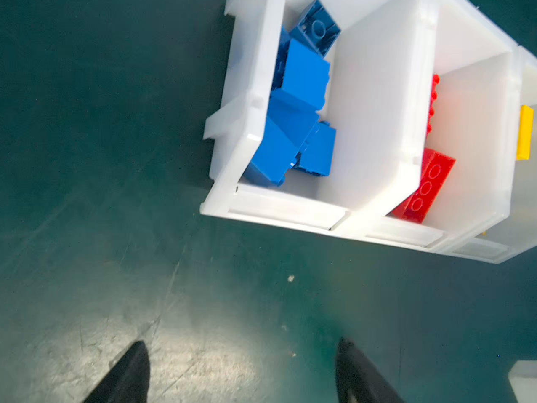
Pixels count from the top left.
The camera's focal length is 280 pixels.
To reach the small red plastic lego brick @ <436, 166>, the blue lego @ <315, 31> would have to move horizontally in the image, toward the right.
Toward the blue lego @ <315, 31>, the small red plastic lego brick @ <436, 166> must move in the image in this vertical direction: up.
